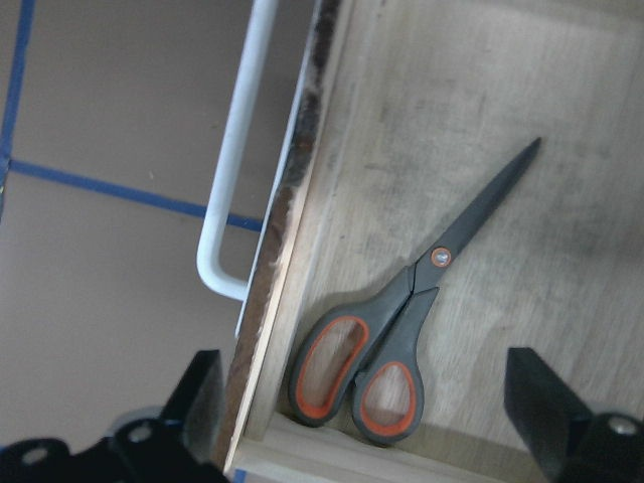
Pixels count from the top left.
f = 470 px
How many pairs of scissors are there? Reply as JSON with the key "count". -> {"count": 1}
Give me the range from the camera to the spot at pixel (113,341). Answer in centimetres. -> About 37.1 cm
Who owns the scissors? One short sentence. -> I can't tell who owns them from the photo.
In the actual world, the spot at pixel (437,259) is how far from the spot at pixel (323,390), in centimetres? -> About 9.5 cm
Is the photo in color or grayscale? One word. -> Color
